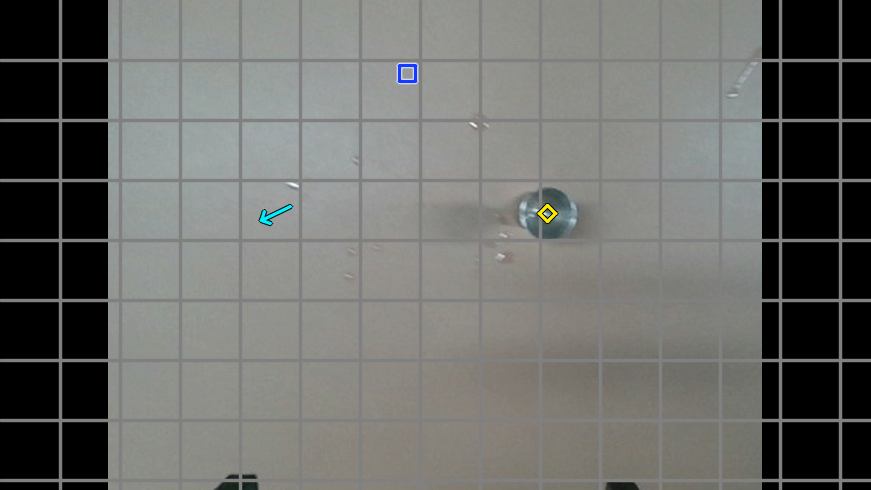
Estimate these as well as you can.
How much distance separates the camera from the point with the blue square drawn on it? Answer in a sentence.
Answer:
That's 63.2cm.
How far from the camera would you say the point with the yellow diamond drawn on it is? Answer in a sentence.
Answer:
That's 63.4cm.
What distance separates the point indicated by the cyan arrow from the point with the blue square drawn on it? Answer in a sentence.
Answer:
It's about 22.1cm.
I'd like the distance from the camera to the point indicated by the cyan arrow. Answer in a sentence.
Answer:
Its depth is about 64.9cm.
